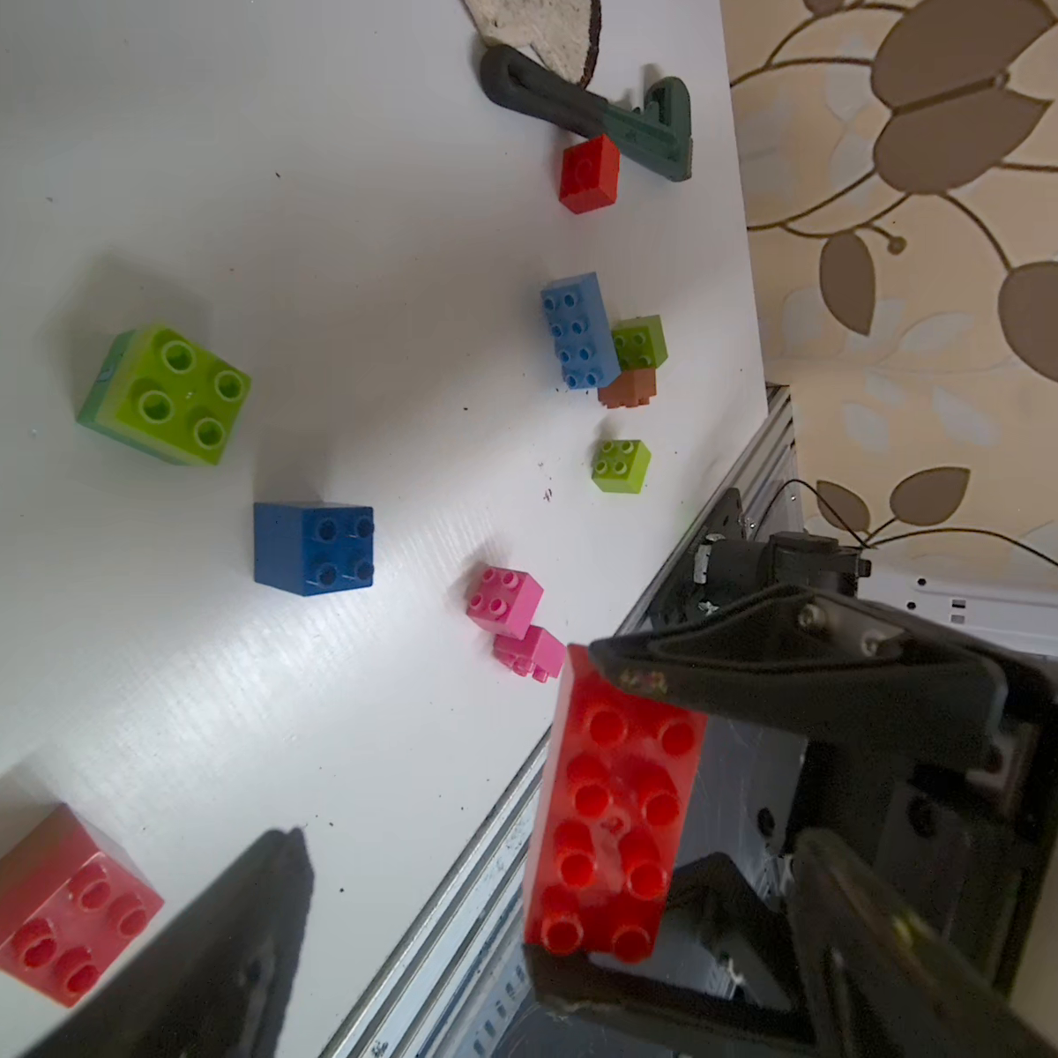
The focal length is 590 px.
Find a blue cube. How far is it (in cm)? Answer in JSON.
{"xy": [312, 548], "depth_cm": 22.4}
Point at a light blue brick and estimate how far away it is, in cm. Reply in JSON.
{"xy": [578, 330], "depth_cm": 37.0}
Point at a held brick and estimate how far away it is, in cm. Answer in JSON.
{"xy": [614, 815], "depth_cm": 13.9}
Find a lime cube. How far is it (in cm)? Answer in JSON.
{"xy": [164, 393], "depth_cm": 17.8}
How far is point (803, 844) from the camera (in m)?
0.091
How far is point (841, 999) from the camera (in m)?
0.081
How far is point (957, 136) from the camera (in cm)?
55.3
